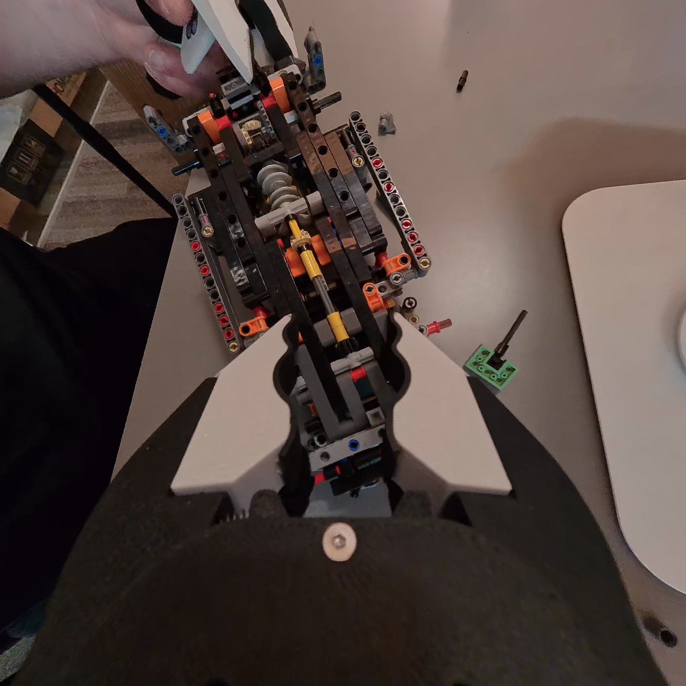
(1) depth from camera for the red pin at 438,326
Solution: Roughly 6.4 inches.
(2) Does the camera see the black axle at 513,332 from a shorter distance than point 377,18?
Solution: Yes.
(3) Would you say point 168,243 or the white rounded base plate at 631,352 is farther from the camera?
Solution: Point 168,243.
